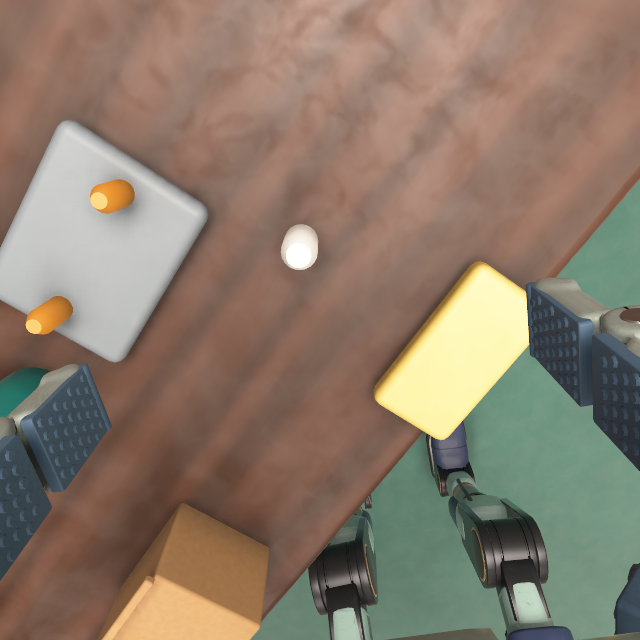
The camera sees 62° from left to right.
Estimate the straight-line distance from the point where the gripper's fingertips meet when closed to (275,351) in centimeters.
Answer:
24.0

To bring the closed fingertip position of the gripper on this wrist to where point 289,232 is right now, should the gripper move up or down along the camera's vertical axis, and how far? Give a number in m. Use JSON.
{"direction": "up", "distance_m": 0.071}

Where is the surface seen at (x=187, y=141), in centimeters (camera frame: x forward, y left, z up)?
(35.6, 8.8, 11.9)

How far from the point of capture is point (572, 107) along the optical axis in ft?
1.140

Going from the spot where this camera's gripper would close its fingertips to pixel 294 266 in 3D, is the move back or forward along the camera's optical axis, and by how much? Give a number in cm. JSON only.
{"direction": "forward", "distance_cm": 16.9}

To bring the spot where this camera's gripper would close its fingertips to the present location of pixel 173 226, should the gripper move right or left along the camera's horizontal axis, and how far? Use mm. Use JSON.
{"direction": "left", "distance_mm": 94}

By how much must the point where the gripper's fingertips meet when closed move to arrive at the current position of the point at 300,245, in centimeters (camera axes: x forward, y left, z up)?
(16.4, 0.8, 5.9)

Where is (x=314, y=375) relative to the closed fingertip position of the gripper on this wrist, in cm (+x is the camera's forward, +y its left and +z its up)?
(24.5, 0.0, -3.1)

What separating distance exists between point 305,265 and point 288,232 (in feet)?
0.121

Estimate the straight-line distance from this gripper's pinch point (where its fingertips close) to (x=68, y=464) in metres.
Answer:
0.076

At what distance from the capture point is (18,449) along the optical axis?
5.23 inches

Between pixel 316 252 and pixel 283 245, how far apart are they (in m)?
0.022

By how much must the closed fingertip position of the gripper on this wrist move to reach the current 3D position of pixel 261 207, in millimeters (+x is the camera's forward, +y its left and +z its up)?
(201, 37, 90)

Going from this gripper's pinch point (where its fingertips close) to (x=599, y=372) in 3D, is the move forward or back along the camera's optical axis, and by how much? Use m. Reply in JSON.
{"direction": "back", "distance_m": 0.047}

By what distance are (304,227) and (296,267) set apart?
0.039 m

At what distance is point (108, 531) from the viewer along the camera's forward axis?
468mm

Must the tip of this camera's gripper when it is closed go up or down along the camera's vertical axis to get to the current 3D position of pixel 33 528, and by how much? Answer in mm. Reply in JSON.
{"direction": "down", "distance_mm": 40}

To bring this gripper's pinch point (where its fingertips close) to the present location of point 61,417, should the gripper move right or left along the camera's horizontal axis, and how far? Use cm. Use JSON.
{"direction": "left", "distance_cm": 6.9}

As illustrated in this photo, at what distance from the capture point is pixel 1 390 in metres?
0.369

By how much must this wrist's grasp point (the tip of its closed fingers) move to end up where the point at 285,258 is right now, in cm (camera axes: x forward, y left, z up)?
(16.9, 1.8, 5.1)
